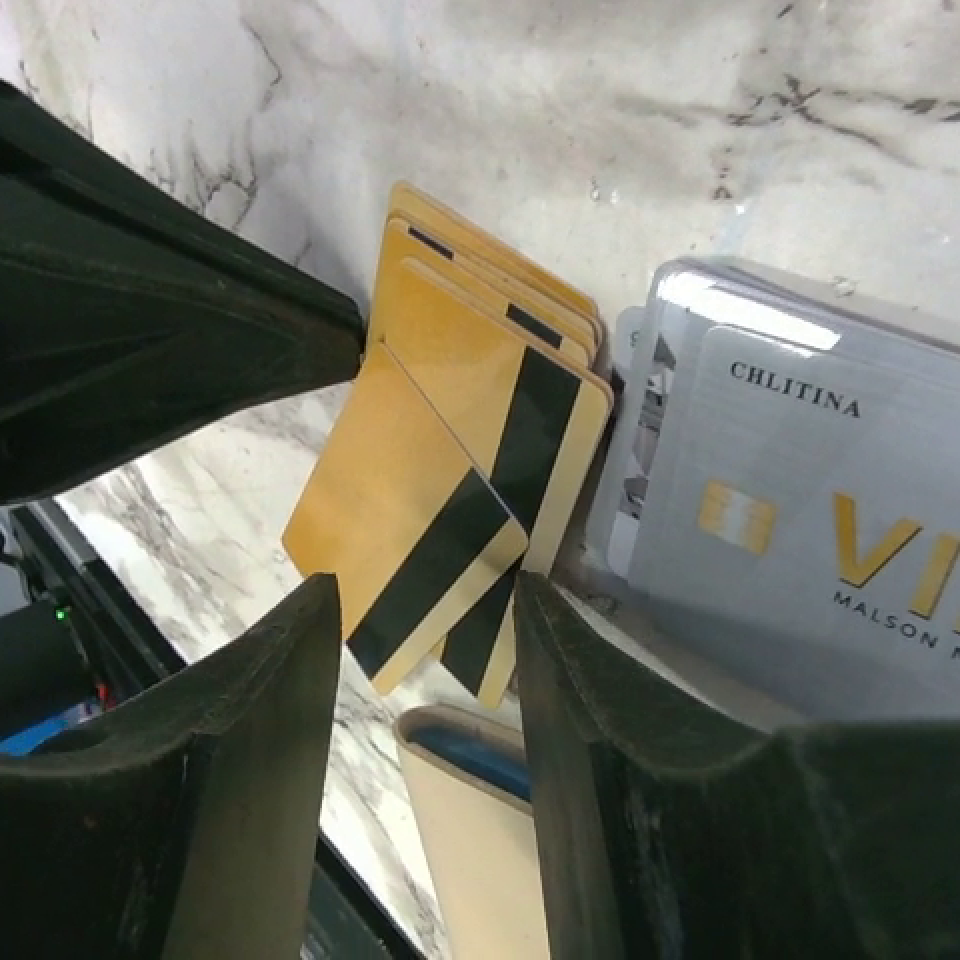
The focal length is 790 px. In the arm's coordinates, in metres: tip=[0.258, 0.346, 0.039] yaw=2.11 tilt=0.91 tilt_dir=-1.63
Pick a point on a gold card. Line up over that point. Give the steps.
Gold card: pixel (397, 515)
Going straight down, the gripper lands at: (489, 557)
Offset right in the image ~ -0.028 m
Offset up in the image ~ 0.000 m
Image right, in the arm's axes = (cos(yaw), sin(yaw)) = (cos(2.11), sin(2.11)) = (-0.513, 0.858)
Image up, in the arm's axes = (-sin(yaw), cos(yaw)) = (-0.858, -0.513)
Move = offset right * image right + offset up * image up = -0.028 * (-0.513, 0.858) + 0.000 * (-0.858, -0.513) = (0.014, -0.024) m
Target = tip + move = (0.258, 0.346) + (0.014, -0.024) = (0.272, 0.322) m
Distance to move = sqrt(0.014**2 + (-0.024)**2) = 0.028 m
Lined up before moving (within 0.02 m)? 0.028 >= 0.02, so no
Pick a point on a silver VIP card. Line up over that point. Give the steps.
Silver VIP card: pixel (863, 499)
Going straight down, the gripper lands at: (489, 557)
Offset right in the image ~ 0.068 m
Offset up in the image ~ 0.035 m
Image right, in the arm's axes = (cos(yaw), sin(yaw)) = (cos(2.11), sin(2.11)) = (-0.513, 0.858)
Image up, in the arm's axes = (-sin(yaw), cos(yaw)) = (-0.858, -0.513)
Move = offset right * image right + offset up * image up = 0.068 * (-0.513, 0.858) + 0.035 * (-0.858, -0.513) = (-0.065, 0.040) m
Target = tip + move = (0.258, 0.346) + (-0.065, 0.040) = (0.193, 0.386) m
Distance to move = sqrt((-0.065)**2 + 0.040**2) = 0.076 m
Lined up before moving (within 0.02 m)? 0.076 >= 0.02, so no
